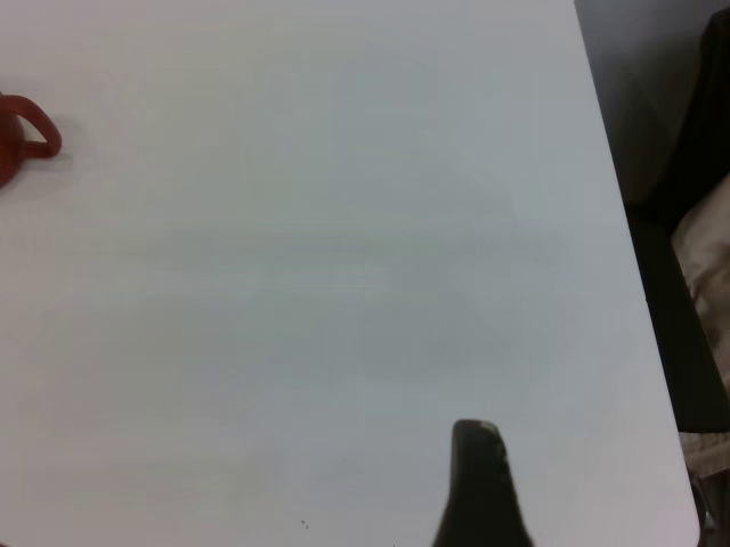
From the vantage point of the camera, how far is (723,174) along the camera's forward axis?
0.82 m

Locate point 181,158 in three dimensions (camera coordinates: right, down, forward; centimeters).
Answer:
(-14.6, -10.0, 57.7)

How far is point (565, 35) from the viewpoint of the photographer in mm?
661

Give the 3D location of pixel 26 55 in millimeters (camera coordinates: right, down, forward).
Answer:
(-298, -202, 629)

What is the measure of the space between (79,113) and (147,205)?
0.12 m

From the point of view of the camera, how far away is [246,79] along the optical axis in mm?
622

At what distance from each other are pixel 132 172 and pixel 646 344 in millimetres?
419

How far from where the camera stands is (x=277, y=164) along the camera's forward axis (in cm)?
57.7

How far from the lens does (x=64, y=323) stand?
0.50 m

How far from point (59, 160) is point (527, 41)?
0.43 m

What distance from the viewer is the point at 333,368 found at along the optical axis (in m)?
0.49

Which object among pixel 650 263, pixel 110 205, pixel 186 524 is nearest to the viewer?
pixel 186 524

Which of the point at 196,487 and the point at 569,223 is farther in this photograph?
the point at 569,223

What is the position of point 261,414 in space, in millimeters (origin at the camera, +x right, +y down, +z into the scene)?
(-66, 92, 474)

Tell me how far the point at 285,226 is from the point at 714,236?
541mm

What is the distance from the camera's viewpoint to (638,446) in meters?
0.47

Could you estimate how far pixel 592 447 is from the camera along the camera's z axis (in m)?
0.47

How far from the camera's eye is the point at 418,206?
56.1 centimetres

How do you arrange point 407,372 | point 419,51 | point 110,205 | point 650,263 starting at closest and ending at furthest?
point 407,372, point 110,205, point 419,51, point 650,263

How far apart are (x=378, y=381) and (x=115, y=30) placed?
16.36 inches

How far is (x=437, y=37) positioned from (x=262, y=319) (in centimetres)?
33.0

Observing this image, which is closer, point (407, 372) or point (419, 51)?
point (407, 372)

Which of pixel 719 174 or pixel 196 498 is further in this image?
pixel 719 174
